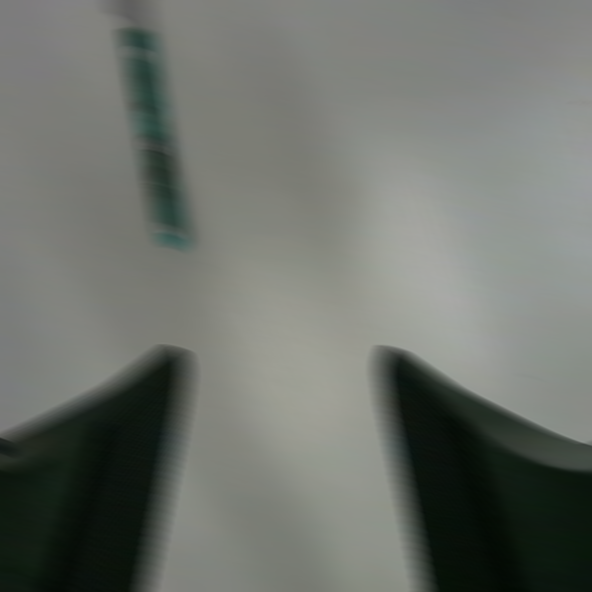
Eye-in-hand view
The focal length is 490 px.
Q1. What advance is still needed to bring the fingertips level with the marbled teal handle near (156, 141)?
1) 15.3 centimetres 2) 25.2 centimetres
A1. 1) 15.3 centimetres

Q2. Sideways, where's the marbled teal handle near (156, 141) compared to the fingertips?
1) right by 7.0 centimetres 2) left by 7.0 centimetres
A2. 2) left by 7.0 centimetres

